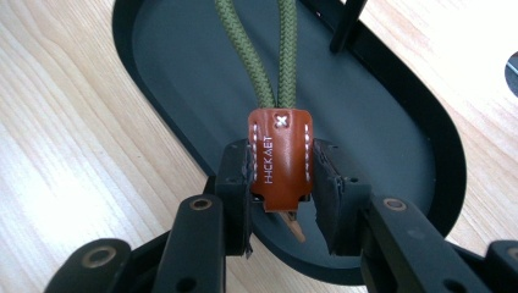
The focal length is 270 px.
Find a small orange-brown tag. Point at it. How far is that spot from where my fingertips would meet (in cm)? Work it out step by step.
Where the fingertips would meet: pixel (279, 161), depth ~ 11.2 cm
Small orange-brown tag: pixel (279, 126), depth ~ 9.4 cm
Forward = object depth - fingertip depth = 9.4 - 11.2 = -1.8 cm
Right of the fingertips ~ -0.2 cm
Down from the fingertips ~ -1.4 cm
Straight-line distance = sqrt(forward**2 + right**2 + down**2) = sqrt((-1.8)**2 + (-0.2)**2 + (-1.4)**2) = 2.3 cm
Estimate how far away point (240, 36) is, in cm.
10.1
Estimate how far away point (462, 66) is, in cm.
21.2
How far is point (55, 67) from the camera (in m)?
0.226
